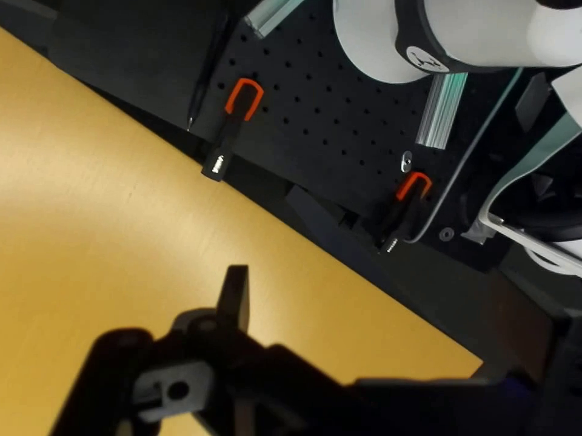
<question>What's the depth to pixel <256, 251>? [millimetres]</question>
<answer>Roughly 545 mm from the viewpoint.</answer>
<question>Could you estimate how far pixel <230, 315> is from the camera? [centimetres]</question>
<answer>12.4 cm, roughly.</answer>
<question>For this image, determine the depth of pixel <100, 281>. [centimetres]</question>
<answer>Estimated at 51.5 cm.</answer>
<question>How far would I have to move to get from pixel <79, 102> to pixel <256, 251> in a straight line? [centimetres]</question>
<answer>Roughly 25.3 cm.</answer>
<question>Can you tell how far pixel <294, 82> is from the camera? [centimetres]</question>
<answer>Its depth is about 47.3 cm.</answer>
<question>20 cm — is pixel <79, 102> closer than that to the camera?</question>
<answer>No.</answer>
